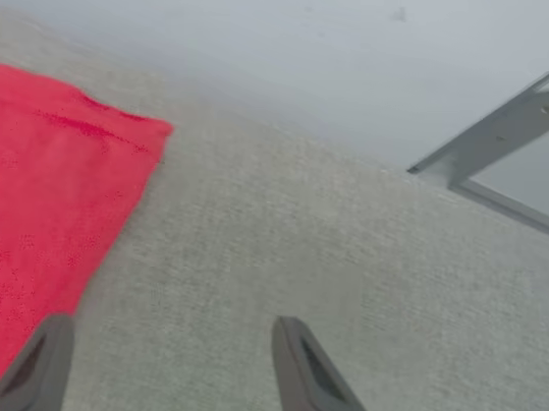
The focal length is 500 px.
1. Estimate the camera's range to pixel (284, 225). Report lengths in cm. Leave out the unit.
23.7
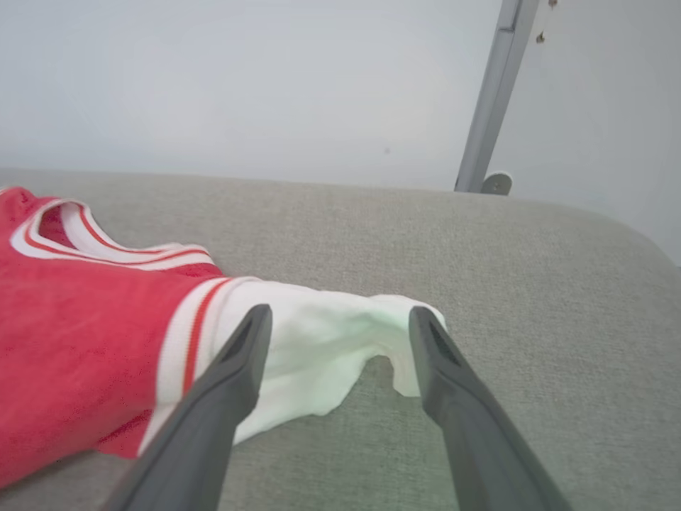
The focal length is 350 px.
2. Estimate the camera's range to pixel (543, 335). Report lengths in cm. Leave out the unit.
21.0
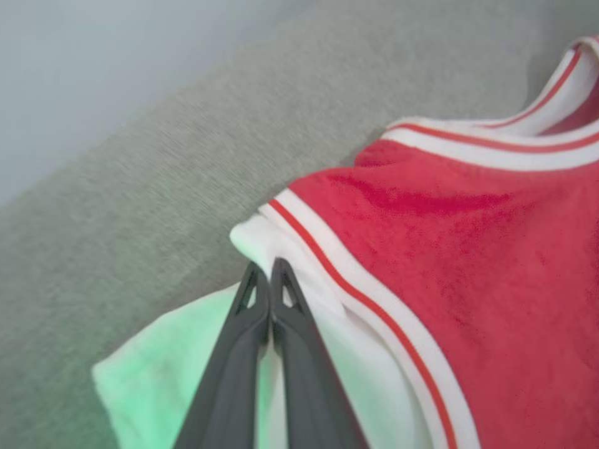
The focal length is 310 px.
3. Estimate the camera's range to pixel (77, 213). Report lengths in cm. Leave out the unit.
13.1
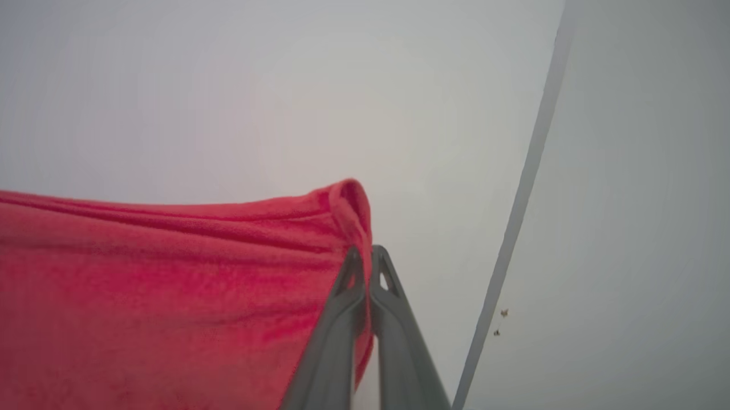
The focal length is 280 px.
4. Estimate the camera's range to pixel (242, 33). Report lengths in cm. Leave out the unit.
35.3
